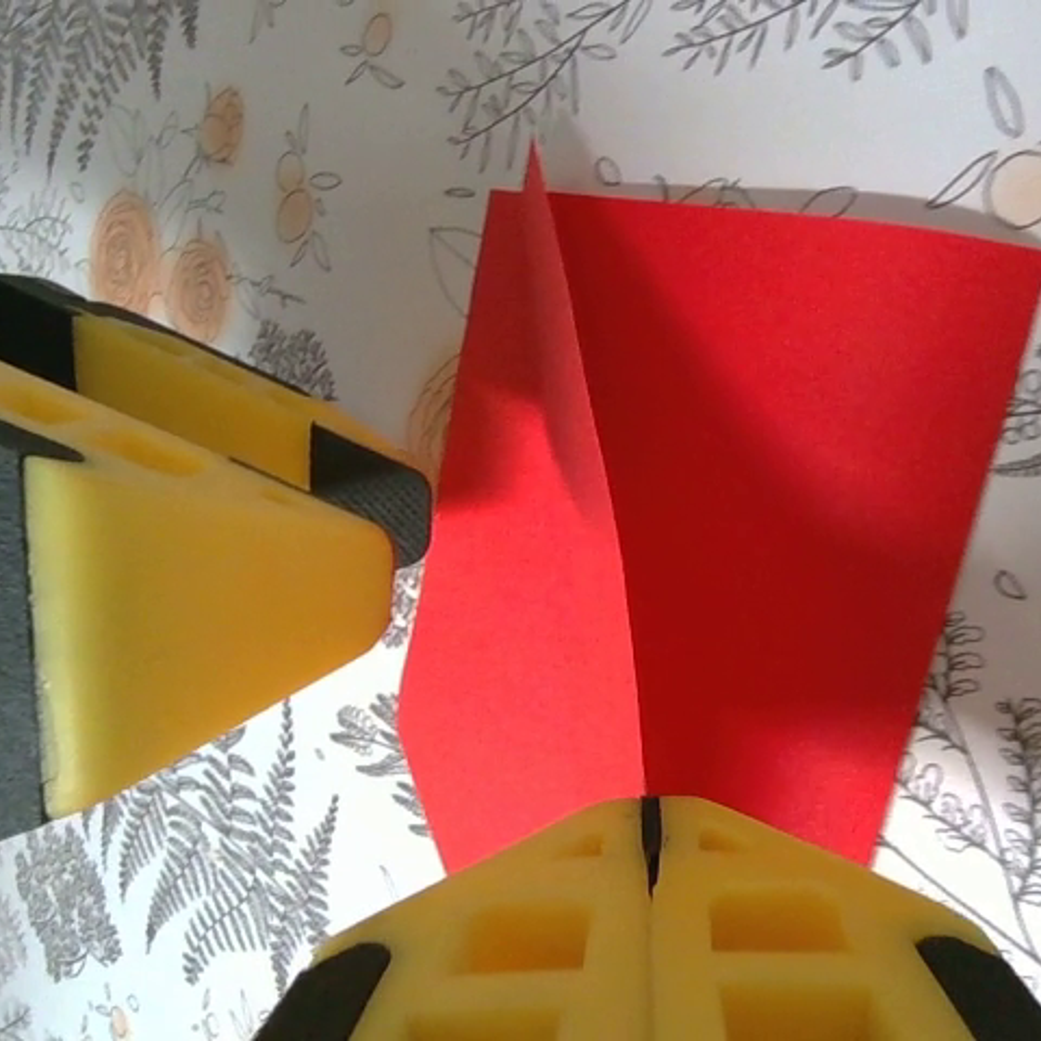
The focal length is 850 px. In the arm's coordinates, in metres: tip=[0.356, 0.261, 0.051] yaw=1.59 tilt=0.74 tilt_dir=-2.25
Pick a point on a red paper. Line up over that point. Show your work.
Red paper: pixel (727, 417)
Spot straight below the gripper: (785, 766)
Offset right in the image ≈ -0.007 m
Offset up in the image ≈ 0.051 m
Image right, in the arm's axes = (cos(yaw), sin(yaw)) = (cos(1.59), sin(1.59)) = (-0.019, 1.000)
Image up, in the arm's axes = (-sin(yaw), cos(yaw)) = (-1.000, -0.019)
Move = offset right * image right + offset up * image up = -0.007 * (-0.019, 1.000) + 0.051 * (-1.000, -0.019) = (-0.051, -0.008) m
Target = tip + move = (0.356, 0.261) + (-0.051, -0.008) = (0.305, 0.253) m
Distance to move = sqrt((-0.051)^2 + (-0.008)^2) = 0.052 m
Already lined up (within 0.02 m)? 0.052 >= 0.02, so no
